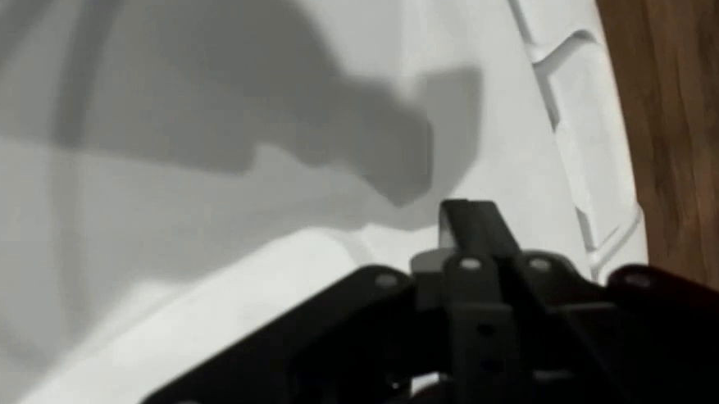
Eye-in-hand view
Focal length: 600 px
The lid located at x=231, y=156 is how far from the camera in cm? Tell me briefly. 16.8 cm.
Estimate depth: pixel x=571, y=204. [cm] Tell me briefly. Roughly 23.4 cm.
Which one is closer up, pixel x=426, y=227 or pixel x=589, y=344? Tell me briefly. Pixel x=589, y=344, it seems.
Estimate how far from the lens pixel x=315, y=220 is. [cm] Answer in a sentence. It's 18.7 cm away.
